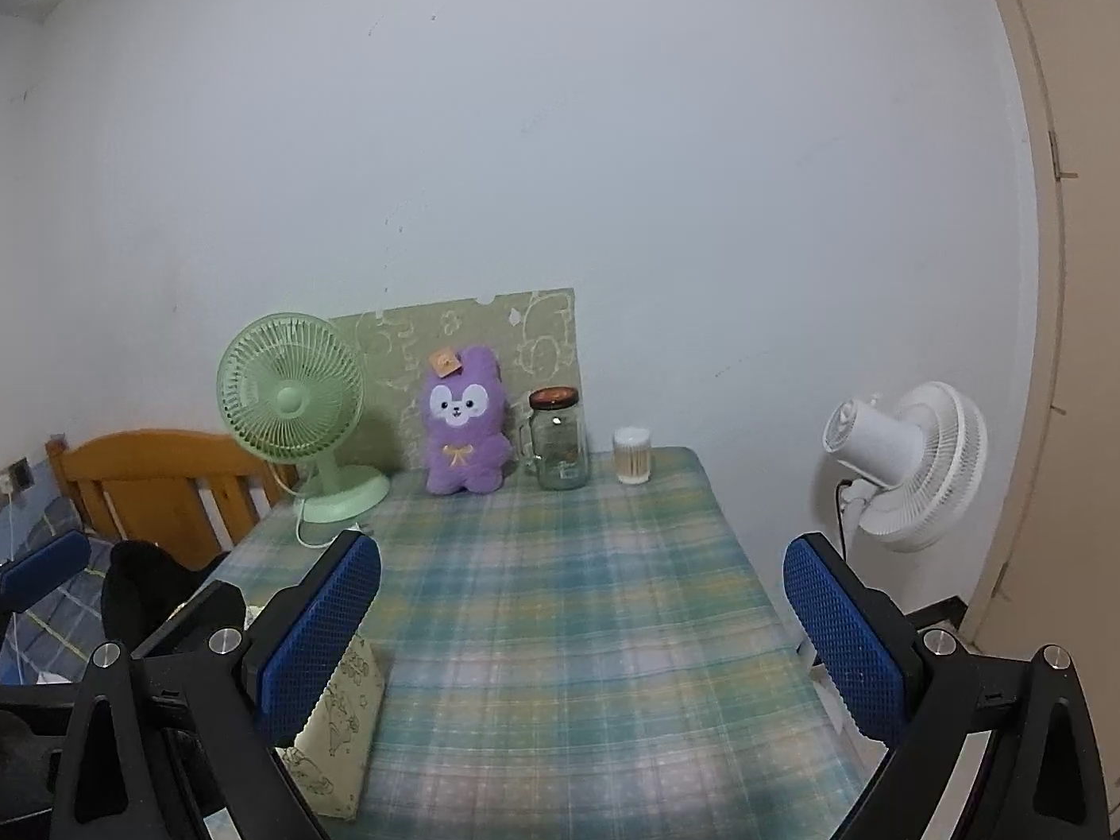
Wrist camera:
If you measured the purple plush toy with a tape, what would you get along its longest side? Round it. 22 cm
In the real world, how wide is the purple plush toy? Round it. 12 cm
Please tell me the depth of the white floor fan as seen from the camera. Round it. 63 cm
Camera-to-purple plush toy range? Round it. 72 cm
